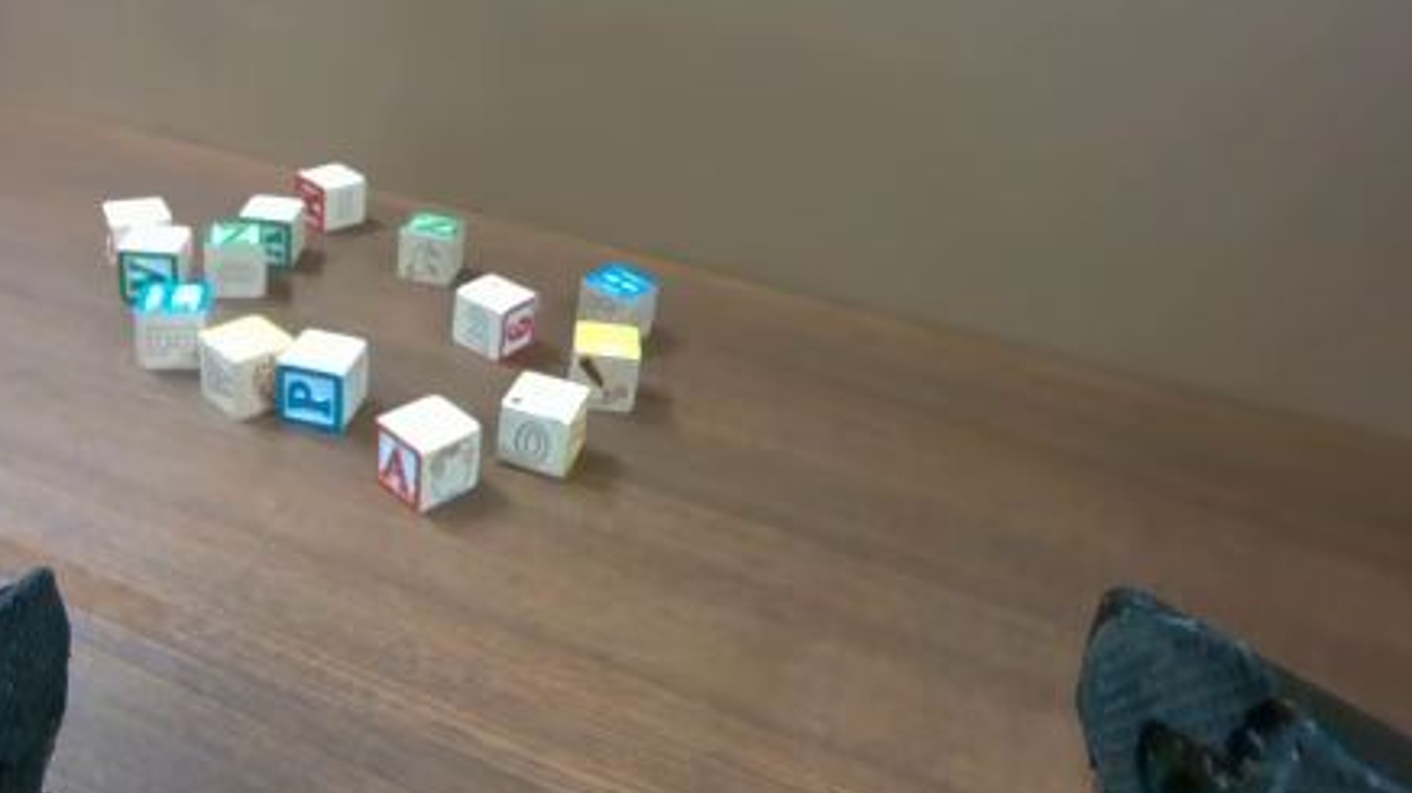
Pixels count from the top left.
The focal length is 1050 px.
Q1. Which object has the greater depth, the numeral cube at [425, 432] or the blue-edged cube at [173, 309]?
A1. the blue-edged cube

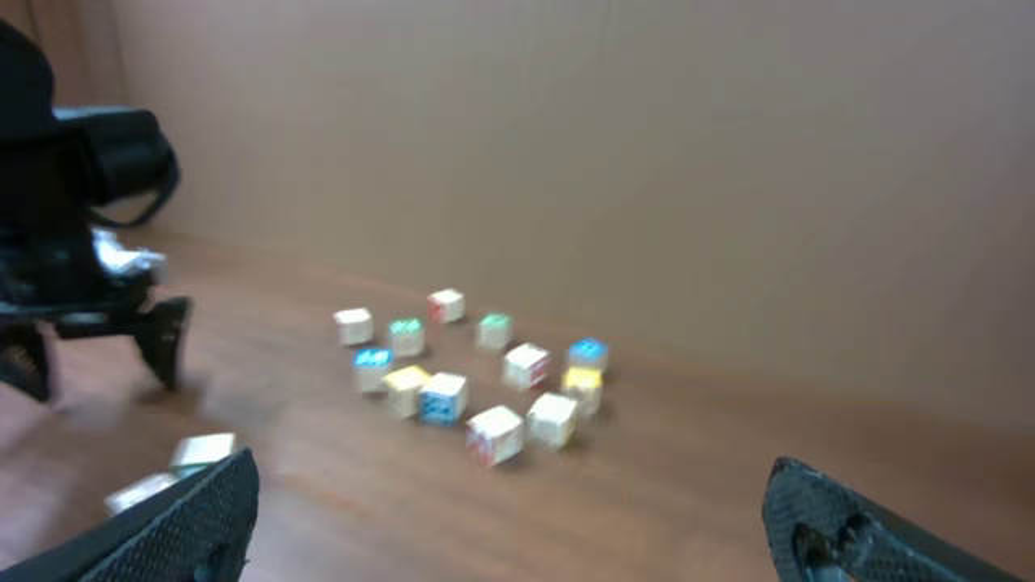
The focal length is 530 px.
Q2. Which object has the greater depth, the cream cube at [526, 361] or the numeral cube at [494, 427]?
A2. the cream cube

